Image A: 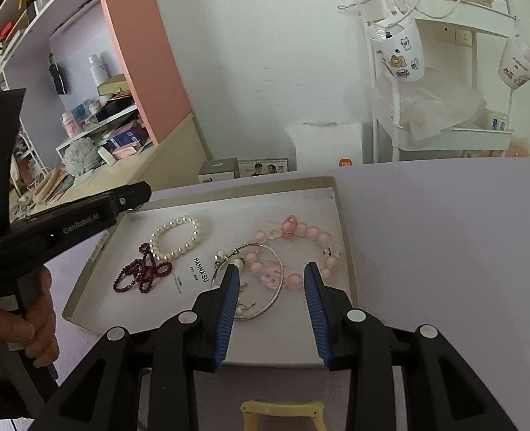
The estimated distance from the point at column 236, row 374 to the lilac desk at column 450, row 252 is 8 in.
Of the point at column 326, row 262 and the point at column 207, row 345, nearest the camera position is the point at column 207, row 345.
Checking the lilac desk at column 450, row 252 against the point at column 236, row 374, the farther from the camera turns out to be the lilac desk at column 450, row 252.
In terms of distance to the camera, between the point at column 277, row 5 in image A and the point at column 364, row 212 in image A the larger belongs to the point at column 277, row 5 in image A.
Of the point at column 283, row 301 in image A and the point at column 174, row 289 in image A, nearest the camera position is the point at column 283, row 301 in image A.
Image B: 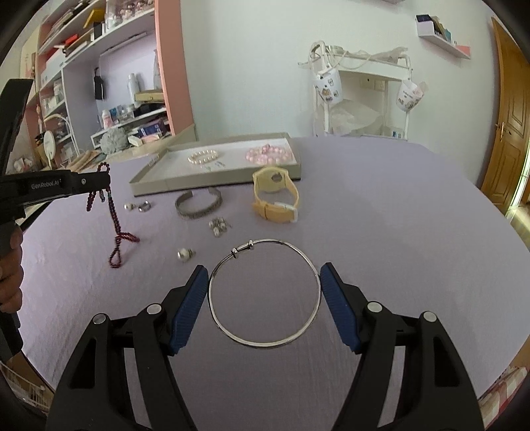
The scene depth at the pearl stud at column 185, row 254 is 8 in.
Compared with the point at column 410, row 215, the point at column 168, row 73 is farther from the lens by 14 in.
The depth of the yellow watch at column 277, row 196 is 11 in.
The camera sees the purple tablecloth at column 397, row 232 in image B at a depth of 8 in.
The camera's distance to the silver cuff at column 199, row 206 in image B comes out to 11 in.
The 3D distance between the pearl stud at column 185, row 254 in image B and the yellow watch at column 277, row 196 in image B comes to 6 in.
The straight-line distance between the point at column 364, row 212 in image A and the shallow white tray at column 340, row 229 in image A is 2 in.
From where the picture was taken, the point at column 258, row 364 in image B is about 5 in away.
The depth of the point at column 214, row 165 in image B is 15 in.
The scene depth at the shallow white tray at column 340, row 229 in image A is 9 in.
